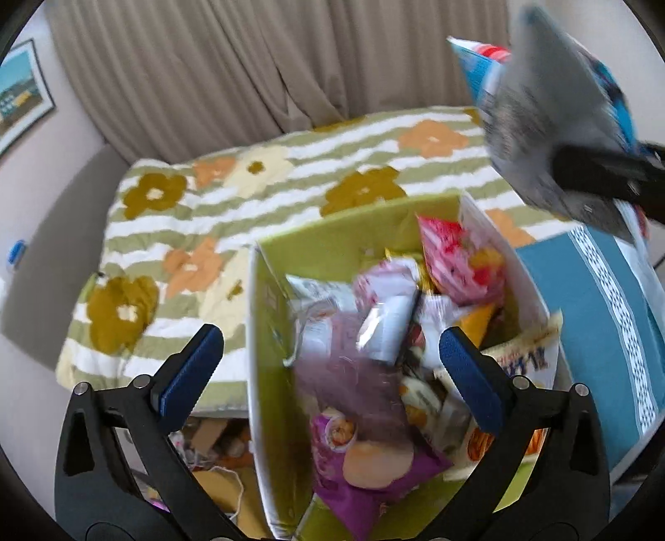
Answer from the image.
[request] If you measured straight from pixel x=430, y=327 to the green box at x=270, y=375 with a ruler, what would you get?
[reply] 5.7 in.
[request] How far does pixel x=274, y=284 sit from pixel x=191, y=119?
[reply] 45.0 in.
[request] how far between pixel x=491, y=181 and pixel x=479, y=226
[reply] 23.6 in.
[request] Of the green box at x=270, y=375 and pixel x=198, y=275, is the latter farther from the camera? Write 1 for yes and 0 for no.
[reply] 1
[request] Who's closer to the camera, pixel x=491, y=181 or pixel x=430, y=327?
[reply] Pixel x=430, y=327.
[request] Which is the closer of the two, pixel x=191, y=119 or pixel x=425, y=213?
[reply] Pixel x=425, y=213.
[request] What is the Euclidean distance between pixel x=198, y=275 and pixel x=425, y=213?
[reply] 25.4 in.
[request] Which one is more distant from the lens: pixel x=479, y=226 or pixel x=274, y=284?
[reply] Pixel x=274, y=284.
